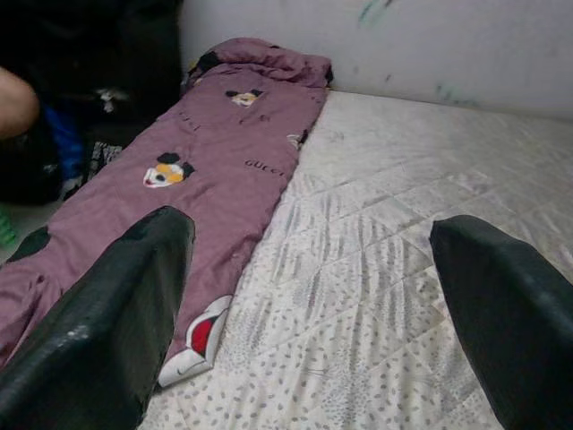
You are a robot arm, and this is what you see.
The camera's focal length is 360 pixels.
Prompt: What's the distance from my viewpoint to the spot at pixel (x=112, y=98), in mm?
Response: 1168 millimeters

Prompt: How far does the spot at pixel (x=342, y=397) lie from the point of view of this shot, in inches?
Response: 18.2 inches

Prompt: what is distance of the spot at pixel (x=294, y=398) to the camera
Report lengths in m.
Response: 0.458 meters

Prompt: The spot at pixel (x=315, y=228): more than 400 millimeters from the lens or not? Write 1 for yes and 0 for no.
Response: 1

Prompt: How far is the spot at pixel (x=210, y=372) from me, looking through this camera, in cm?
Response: 47.8 centimeters

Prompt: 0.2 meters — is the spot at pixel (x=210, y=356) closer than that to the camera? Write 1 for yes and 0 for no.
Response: 0

